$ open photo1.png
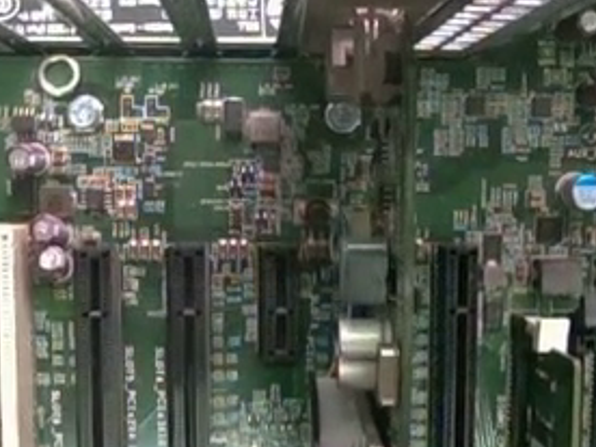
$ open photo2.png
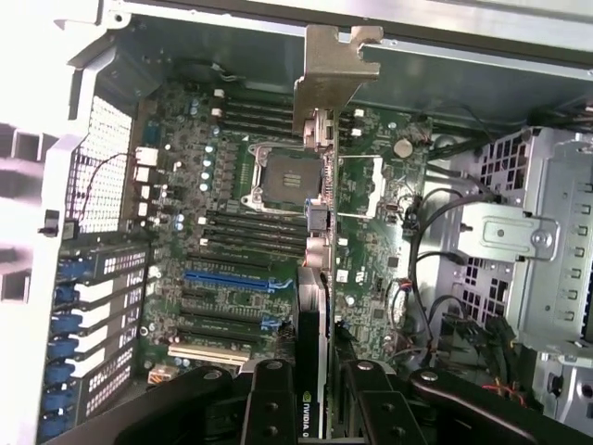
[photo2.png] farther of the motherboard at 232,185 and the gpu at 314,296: The motherboard
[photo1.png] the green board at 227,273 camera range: 19.7 centimetres
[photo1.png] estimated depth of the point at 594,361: 20.1 centimetres
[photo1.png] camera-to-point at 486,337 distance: 20.1 centimetres
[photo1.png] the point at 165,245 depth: 19.6 centimetres
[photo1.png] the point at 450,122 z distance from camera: 19.8 centimetres
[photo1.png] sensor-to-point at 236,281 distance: 19.8 centimetres
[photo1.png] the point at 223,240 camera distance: 19.7 centimetres
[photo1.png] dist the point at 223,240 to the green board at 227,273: 0.8 centimetres
